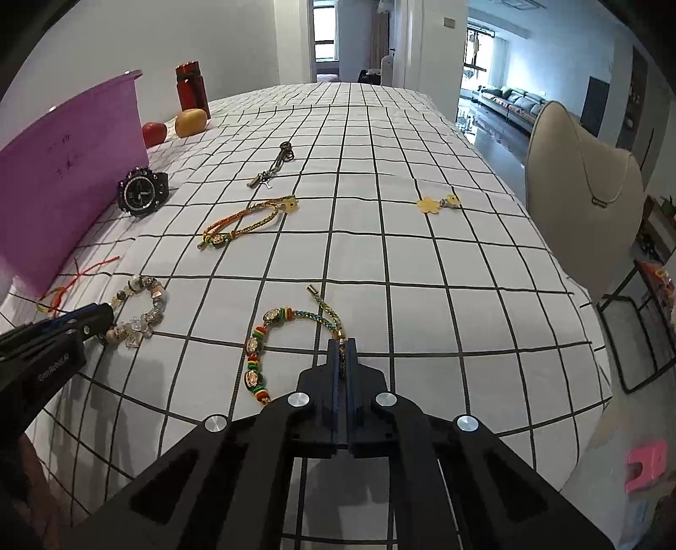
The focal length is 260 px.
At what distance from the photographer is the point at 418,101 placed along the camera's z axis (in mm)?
556

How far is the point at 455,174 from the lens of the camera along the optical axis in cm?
25.8

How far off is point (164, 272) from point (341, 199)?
158mm

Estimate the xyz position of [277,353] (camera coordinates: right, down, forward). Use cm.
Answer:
(-3.2, 3.4, 12.9)

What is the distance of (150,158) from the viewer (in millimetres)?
363

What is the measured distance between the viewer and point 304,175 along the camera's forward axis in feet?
0.811

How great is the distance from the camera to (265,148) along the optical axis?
0.308 meters

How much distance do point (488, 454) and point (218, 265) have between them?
0.183m

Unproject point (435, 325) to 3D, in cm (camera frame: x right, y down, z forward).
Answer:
(5.4, 2.1, 13.8)

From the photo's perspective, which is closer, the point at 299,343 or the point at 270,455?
the point at 270,455

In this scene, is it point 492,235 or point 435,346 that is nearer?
point 435,346

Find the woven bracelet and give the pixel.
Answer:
(292, 343)

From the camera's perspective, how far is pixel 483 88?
425.7 centimetres

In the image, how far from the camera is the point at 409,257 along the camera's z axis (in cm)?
17.2

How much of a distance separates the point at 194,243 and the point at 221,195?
7.5cm

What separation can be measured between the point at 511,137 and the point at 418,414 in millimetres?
4986

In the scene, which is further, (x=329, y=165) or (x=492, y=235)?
(x=329, y=165)

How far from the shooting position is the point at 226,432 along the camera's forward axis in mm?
60
